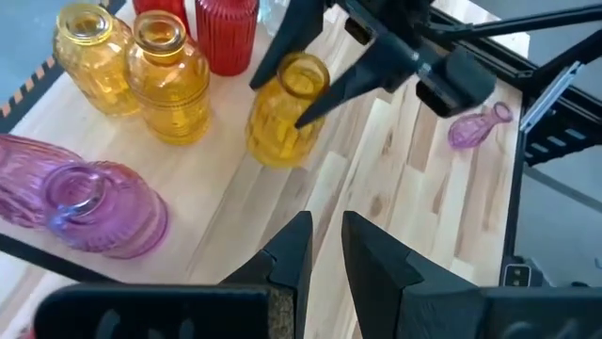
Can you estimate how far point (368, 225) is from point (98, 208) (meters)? around 0.16 m
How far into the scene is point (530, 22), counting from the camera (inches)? around 22 in
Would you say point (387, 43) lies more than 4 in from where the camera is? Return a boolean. true
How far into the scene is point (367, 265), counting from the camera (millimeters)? around 77 mm
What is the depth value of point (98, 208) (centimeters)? around 18 cm
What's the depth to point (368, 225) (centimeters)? around 9 cm
